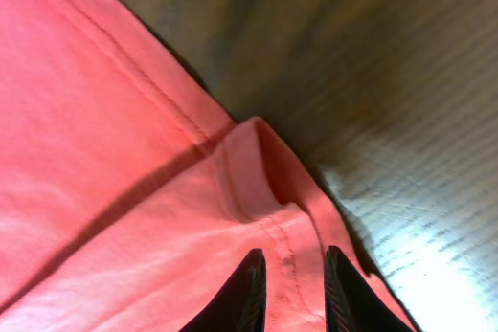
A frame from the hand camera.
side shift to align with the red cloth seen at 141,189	Left by 0.063 m.
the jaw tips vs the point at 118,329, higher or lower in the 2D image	Higher.
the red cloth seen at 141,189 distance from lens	0.129 m.
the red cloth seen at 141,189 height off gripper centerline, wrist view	Up by 0.006 m.
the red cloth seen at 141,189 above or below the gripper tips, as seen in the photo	Above.
